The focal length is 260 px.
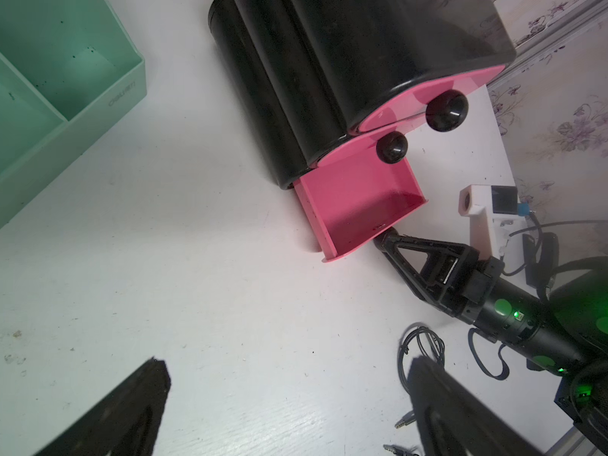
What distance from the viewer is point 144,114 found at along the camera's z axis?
0.244 metres

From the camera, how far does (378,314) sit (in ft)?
1.102

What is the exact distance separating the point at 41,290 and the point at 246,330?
16.6 cm

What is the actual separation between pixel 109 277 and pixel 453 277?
0.318 metres

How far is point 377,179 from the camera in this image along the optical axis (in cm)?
36.6

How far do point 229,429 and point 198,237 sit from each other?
16.6 centimetres

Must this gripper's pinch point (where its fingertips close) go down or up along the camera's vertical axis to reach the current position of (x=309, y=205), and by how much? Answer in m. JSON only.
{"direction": "up", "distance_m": 0.072}

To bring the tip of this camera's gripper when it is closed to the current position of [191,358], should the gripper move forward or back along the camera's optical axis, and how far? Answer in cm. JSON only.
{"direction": "forward", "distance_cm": 12.8}

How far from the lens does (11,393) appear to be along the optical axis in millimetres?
166

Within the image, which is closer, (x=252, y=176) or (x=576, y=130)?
(x=252, y=176)

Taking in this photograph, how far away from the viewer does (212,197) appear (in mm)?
261

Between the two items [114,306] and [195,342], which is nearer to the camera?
[114,306]

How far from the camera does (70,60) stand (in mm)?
219

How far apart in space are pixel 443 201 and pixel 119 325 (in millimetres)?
481

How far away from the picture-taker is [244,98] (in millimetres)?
277

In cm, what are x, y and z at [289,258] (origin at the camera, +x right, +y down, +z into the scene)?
(-1.7, 3.3, 29.0)

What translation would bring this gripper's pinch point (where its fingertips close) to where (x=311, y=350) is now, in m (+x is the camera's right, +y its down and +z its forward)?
(0.012, 0.075, 0.185)

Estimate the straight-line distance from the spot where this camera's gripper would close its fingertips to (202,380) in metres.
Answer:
0.173

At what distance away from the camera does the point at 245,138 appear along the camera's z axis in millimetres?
294

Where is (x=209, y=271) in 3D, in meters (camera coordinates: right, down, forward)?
(-0.093, 0.040, 0.245)

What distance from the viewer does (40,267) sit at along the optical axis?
0.608 feet

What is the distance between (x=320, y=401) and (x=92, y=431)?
0.257 m

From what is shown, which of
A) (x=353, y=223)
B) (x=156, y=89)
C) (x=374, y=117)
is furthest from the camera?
(x=353, y=223)

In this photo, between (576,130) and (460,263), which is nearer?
(460,263)

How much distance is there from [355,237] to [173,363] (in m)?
0.234

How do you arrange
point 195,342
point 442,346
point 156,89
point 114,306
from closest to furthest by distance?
point 114,306
point 195,342
point 156,89
point 442,346

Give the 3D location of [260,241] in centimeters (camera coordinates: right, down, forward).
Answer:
(-4.9, 1.4, 27.7)
